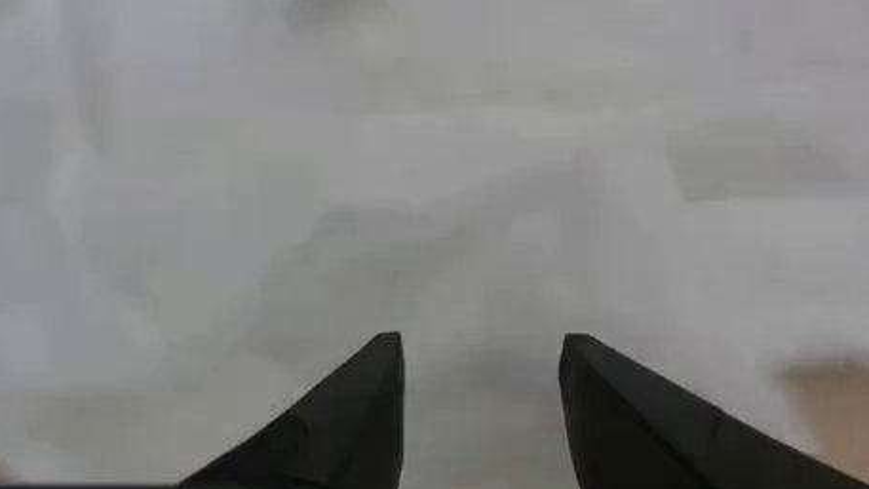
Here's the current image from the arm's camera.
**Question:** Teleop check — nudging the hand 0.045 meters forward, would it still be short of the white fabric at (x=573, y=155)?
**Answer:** yes

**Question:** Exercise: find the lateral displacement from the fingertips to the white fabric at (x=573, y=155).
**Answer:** 3.9 centimeters to the right

